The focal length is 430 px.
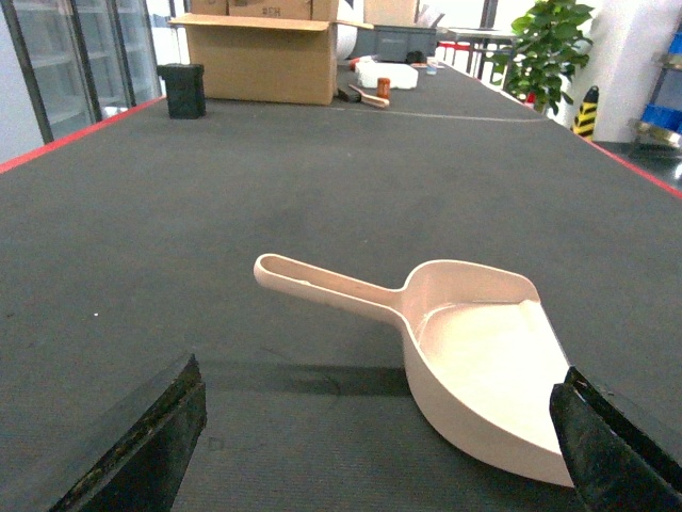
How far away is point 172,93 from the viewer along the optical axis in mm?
1171

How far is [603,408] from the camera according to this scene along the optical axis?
84mm

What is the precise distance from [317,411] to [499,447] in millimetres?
136

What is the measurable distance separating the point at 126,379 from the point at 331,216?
395 mm

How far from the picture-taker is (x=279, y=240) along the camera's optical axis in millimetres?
587

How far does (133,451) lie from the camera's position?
0.073 meters

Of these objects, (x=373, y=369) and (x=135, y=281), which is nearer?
(x=373, y=369)

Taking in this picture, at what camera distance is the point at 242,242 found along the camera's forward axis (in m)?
0.578

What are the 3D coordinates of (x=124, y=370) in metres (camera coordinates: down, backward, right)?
(0.091, -0.361, -0.192)

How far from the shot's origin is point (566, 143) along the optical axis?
3.666ft

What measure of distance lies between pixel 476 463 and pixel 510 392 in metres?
0.076

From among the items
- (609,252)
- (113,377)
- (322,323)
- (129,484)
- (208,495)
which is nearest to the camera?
(129,484)

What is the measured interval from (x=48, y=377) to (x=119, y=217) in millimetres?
336

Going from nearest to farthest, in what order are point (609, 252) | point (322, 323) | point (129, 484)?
point (129, 484), point (322, 323), point (609, 252)

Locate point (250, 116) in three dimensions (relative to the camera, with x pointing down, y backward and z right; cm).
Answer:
(-44.3, -128.6, -30.1)

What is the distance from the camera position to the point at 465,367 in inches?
14.72

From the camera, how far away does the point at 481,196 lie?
77.3 cm

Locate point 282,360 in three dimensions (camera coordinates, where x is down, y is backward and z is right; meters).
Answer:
(0.086, -0.382, -0.061)

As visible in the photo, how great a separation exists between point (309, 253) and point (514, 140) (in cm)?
81.6

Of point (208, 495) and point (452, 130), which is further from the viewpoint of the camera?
point (452, 130)

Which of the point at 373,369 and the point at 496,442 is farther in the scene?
the point at 373,369

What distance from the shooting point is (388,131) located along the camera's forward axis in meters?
1.173

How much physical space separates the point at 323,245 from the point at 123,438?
0.512 meters
